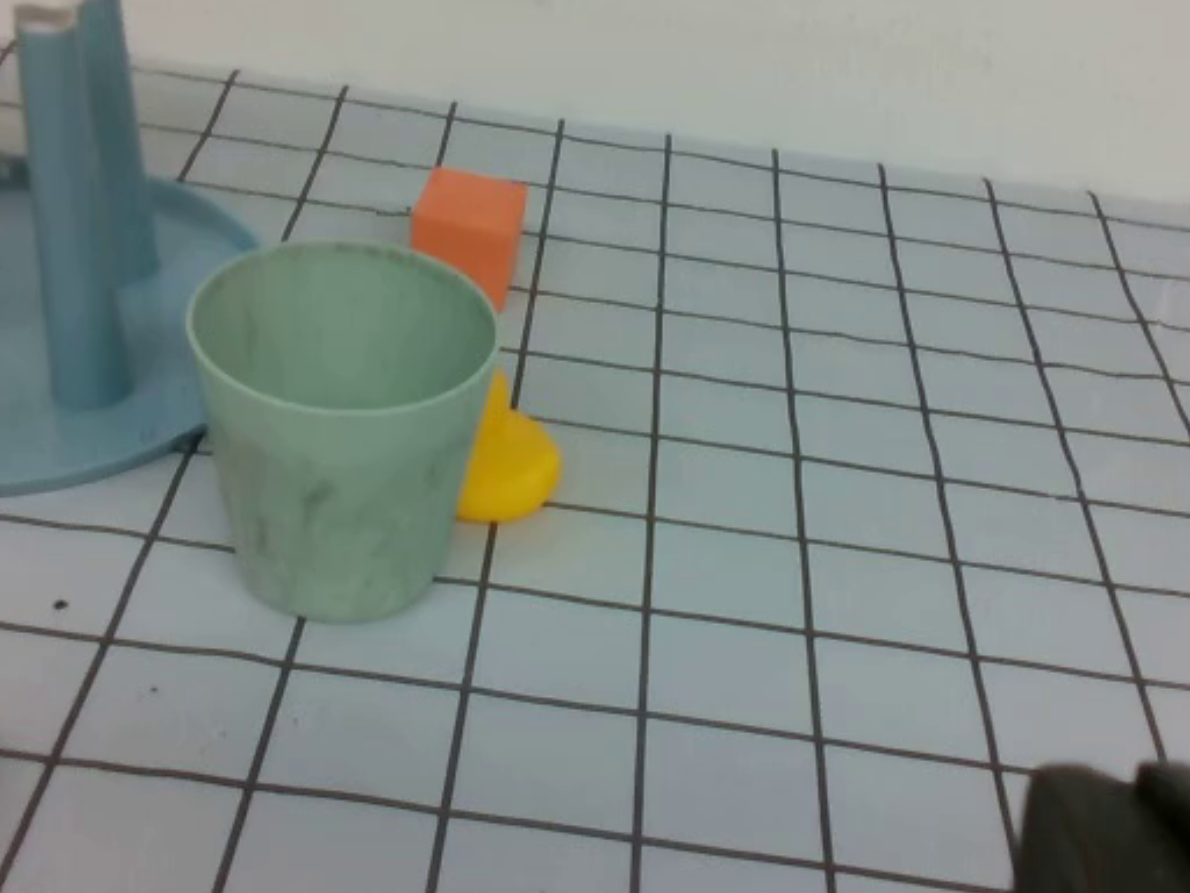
Input: Can you tell whether the green cup is broader than 11 cm? Reply YES or NO.
Output: NO
Input: What's the biggest dimension of the green cup?
Output: 9.9 cm
Input: Camera-to-green cup range?
Output: 38.4 cm
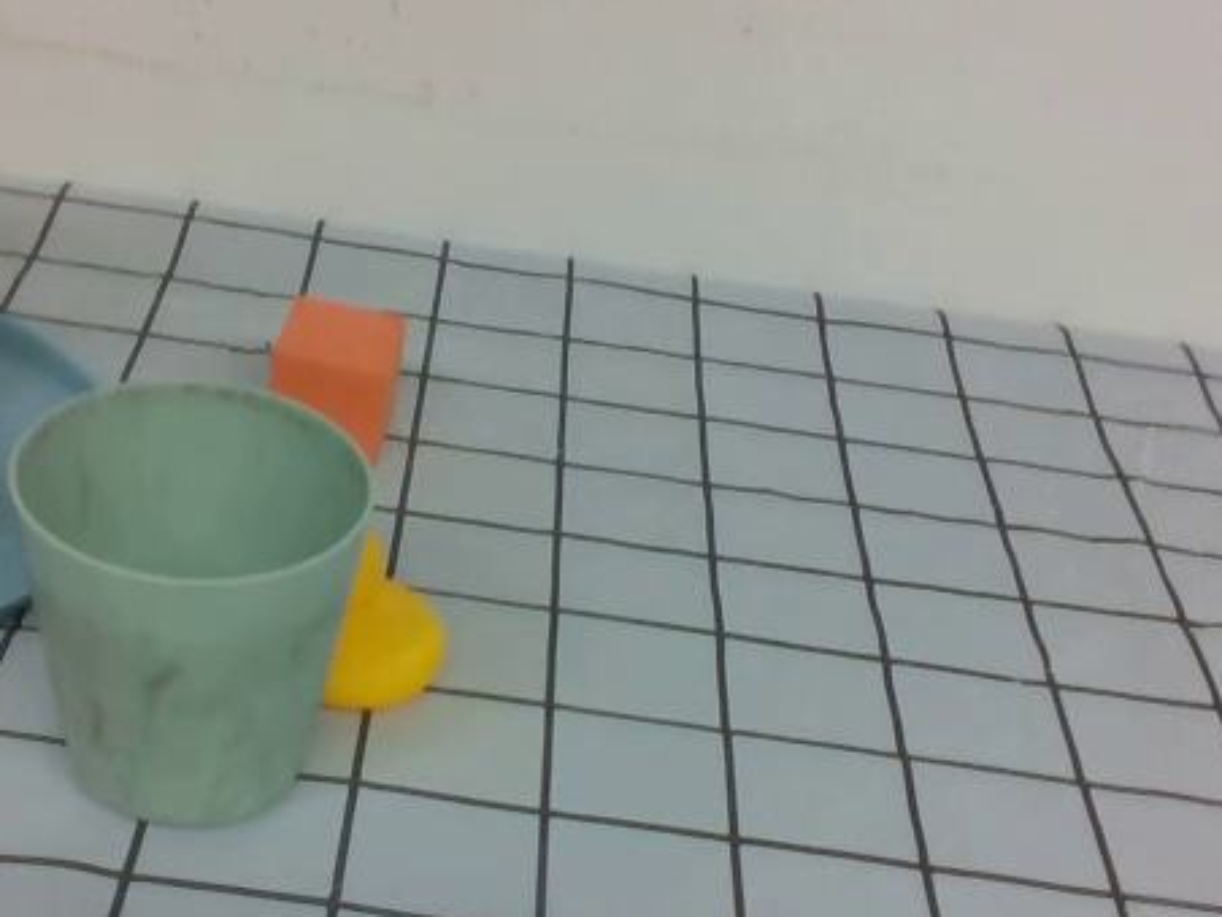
Input: Camera-to-green cup range?
Output: 38.2 cm
